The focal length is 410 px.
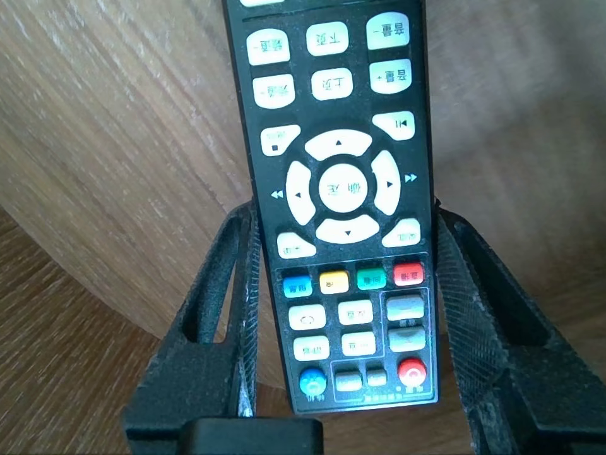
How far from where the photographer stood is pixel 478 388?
0.280ft

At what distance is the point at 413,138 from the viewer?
10.5cm

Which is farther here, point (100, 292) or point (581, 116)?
point (100, 292)

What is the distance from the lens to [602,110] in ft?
0.450

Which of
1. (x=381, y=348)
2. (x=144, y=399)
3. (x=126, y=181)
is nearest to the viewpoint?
(x=144, y=399)

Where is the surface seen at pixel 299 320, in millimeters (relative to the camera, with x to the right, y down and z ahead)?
(-1, 27, 120)

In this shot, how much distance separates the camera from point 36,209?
0.167 metres

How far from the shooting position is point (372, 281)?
0.116 metres

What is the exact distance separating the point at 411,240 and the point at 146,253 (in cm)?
11.3

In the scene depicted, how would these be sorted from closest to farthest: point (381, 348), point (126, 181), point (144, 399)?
1. point (144, 399)
2. point (381, 348)
3. point (126, 181)

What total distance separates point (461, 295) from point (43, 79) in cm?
15.2

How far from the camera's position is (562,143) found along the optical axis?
142mm

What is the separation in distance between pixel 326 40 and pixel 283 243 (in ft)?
0.176

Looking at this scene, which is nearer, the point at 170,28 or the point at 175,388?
the point at 175,388

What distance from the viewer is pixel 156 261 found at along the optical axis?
17.4cm

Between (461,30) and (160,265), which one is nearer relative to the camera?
(461,30)

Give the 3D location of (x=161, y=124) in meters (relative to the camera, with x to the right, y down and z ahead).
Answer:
(-0.051, -0.037, 0.147)

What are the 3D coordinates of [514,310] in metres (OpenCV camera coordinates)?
(0.045, 0.018, 0.086)

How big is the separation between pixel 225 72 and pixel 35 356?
0.122 meters

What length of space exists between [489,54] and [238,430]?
131mm

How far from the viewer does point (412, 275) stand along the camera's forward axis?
11.4cm

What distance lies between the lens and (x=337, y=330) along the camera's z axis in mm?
120

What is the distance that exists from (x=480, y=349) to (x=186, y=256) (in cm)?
12.3
